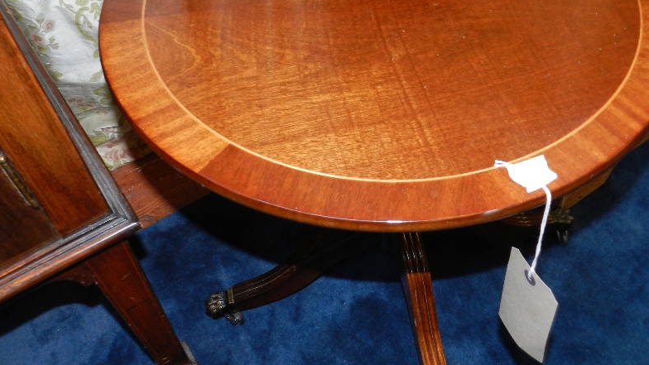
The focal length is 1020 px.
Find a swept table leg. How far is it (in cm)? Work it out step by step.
Position in the image: (286, 275)
Edge pixels: (209, 314), (361, 233)
Size in the image = √((361 − 209)² + (314 − 233)²) = 172 px
True size ≈ 20.0 cm
Distance = focal length × true size ÷ size in the image = 1020 × 20.0 ÷ 172 = 118.6 cm
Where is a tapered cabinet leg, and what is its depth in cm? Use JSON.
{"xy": [142, 314], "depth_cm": 101.7}
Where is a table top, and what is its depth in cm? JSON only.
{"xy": [389, 39], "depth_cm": 89.1}
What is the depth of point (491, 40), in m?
0.889
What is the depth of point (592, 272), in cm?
124.0
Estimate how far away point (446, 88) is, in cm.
85.2
